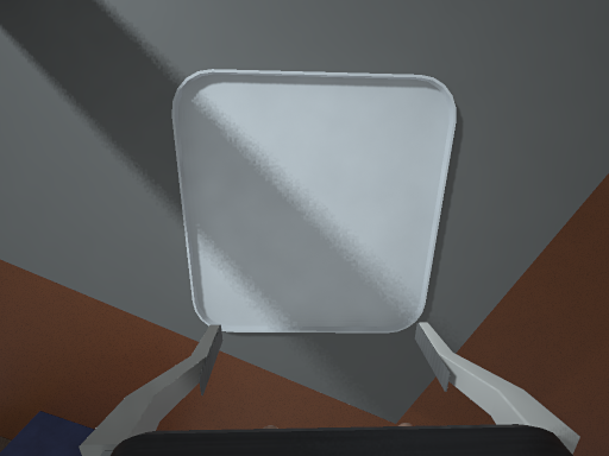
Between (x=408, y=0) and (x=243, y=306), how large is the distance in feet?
1.05

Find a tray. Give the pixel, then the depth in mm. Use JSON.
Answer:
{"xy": [311, 196], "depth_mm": 277}

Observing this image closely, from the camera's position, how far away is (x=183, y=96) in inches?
9.77

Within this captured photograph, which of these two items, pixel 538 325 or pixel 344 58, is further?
pixel 538 325

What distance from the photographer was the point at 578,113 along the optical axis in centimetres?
26.1

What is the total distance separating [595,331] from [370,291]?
4.295ft

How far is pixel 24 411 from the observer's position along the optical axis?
1.14 meters

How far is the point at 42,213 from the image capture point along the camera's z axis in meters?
0.28

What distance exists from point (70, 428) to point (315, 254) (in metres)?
1.47

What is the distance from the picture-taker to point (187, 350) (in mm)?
1063

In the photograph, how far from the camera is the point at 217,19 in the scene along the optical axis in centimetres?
23.4

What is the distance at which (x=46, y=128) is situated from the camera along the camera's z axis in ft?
0.84

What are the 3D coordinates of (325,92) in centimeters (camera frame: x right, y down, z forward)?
(1.8, -11.8, 24.9)

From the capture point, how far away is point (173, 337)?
104.5cm

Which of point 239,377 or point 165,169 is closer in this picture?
point 165,169

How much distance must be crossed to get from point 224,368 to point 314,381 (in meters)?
0.88

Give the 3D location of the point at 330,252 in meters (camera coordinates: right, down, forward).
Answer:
(0.026, 0.025, 0.295)

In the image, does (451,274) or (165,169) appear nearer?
(165,169)
